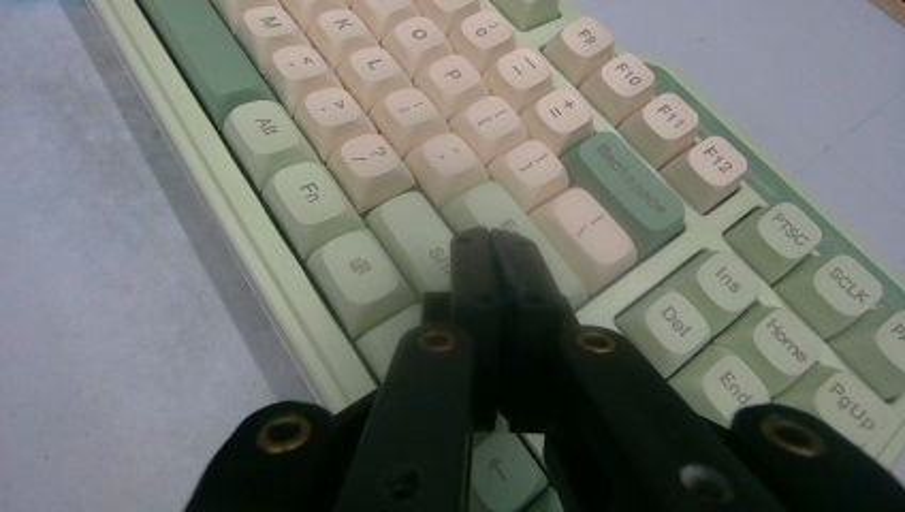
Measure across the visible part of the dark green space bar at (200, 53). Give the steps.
Actual size ≈ 1.7 cm
Edge pixels: (180, 66), (231, 34)
Size in pixels = √((231 - 180)² + (66 - 34)²) = 60 px
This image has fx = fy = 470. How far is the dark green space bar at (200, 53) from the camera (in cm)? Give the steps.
Distance = focal length × actual size / size in pixels = 470 × 1.7 / 60 = 13.3 cm
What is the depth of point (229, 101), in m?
0.124
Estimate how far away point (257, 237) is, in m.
0.114
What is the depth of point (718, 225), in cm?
13.4
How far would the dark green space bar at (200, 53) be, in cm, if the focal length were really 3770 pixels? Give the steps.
Distance = focal length × actual size / size in pixels = 3770 × 1.7 / 60 = 106.8 cm
